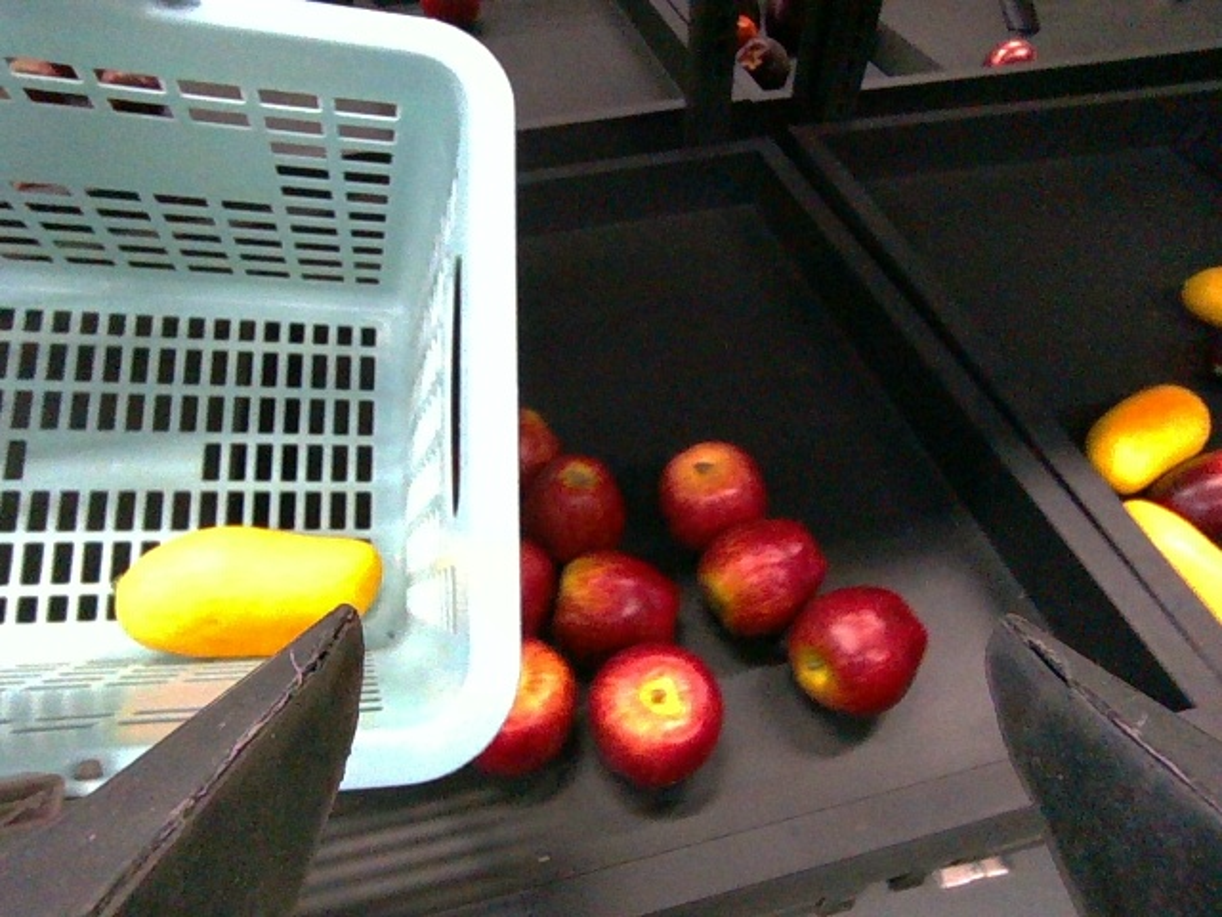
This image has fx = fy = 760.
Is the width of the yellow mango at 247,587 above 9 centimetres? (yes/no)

no

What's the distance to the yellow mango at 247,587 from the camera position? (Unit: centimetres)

34.7 centimetres, roughly.

